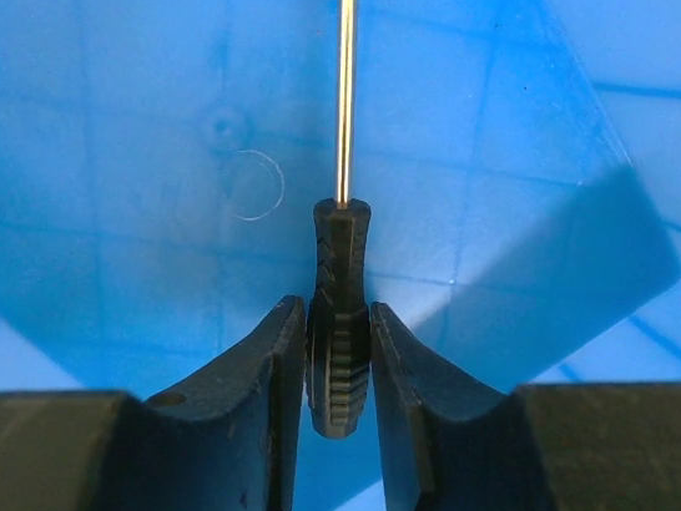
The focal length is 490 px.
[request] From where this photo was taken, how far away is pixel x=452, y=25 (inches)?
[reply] 5.1 inches
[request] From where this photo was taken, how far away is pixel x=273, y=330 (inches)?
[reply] 4.5 inches
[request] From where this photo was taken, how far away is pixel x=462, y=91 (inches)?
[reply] 5.4 inches
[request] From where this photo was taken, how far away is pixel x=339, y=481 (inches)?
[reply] 7.3 inches
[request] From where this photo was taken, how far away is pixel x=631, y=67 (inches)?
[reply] 4.7 inches
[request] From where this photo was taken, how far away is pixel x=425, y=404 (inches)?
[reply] 3.0 inches
